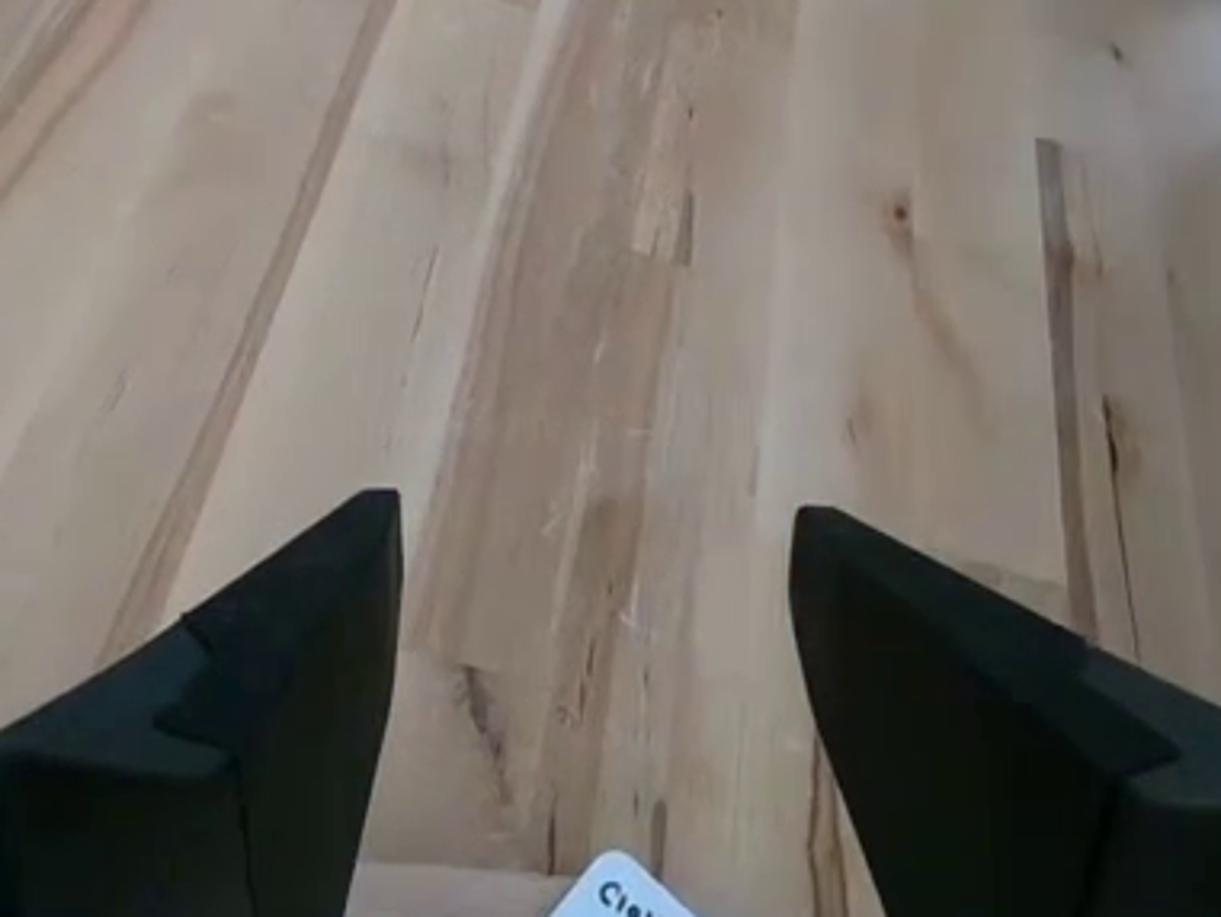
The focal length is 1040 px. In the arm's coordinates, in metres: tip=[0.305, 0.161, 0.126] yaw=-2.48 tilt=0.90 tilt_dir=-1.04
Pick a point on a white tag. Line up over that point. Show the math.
White tag: pixel (616, 883)
Spot straight below the gripper: (451, 758)
Gap right in the picture ≈ 0.030 m
Gap up in the picture ≈ -0.026 m
Picture right, in the arm's axes = (cos(yaw), sin(yaw)) = (cos(-2.48), sin(-2.48)) = (-0.789, -0.614)
Picture up, in the arm's axes = (-sin(yaw), cos(yaw)) = (0.614, -0.789)
Move = gap right * picture right + gap up * picture up = 0.030 * (-0.789, -0.614) + (-0.026) * (0.614, -0.789) = (-0.040, 0.002) m
New position = tip + move = (0.305, 0.161) + (-0.040, 0.002) = (0.265, 0.163) m
Distance to move = sqrt((-0.040)^2 + 0.002^2) = 0.040 m
Lined up before the move (within 0.02 m)? 0.040 >= 0.02, so no
